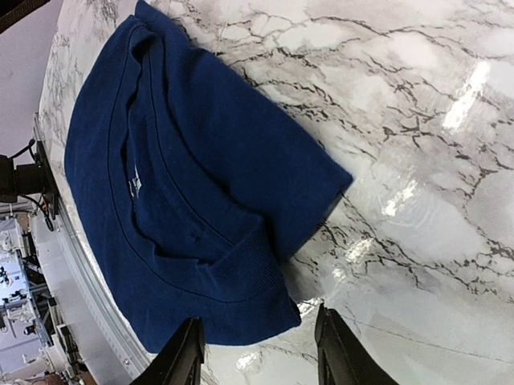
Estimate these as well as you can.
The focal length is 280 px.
Operator: Based on the wrist camera image, which vertical direction must the end effector shift to point directly at the plain navy-blue cloth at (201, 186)? Use a full sentence.
Robot: For pointing at the plain navy-blue cloth, the required shift in the wrist image is up.
Operator: Looking down the gripper's axis, how far ahead of the tips is the plain navy-blue cloth, in millimeters? Use a full sentence.
Robot: The axial distance from the jaws to the plain navy-blue cloth is 60 mm.
Operator: Is the plain navy-blue cloth leftwards compared to the claw? (yes/no)
Robot: Yes.
